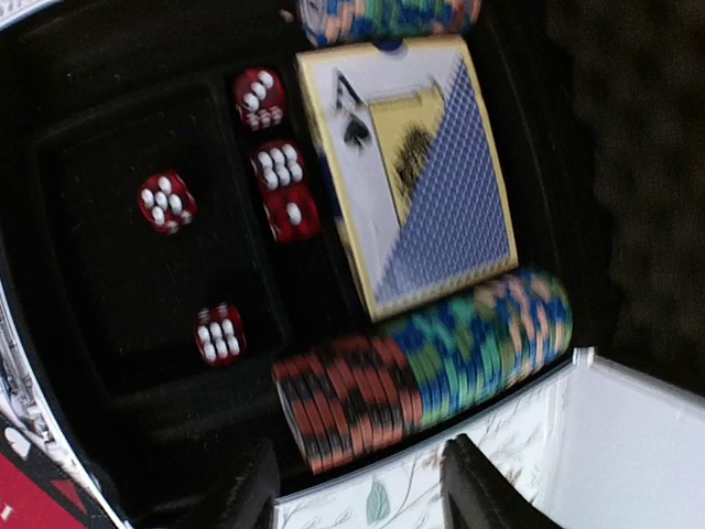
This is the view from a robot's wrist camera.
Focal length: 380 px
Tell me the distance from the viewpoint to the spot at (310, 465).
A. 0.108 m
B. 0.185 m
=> A.
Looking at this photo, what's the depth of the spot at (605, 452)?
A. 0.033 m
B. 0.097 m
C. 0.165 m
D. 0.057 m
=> C.
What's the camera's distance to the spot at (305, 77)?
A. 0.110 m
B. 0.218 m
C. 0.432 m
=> A.
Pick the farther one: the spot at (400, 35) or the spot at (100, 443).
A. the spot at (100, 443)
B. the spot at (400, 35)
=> B.
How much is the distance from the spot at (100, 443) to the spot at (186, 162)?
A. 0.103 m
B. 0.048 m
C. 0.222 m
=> A.
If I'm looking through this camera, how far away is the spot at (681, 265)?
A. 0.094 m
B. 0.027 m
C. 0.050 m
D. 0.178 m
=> A.
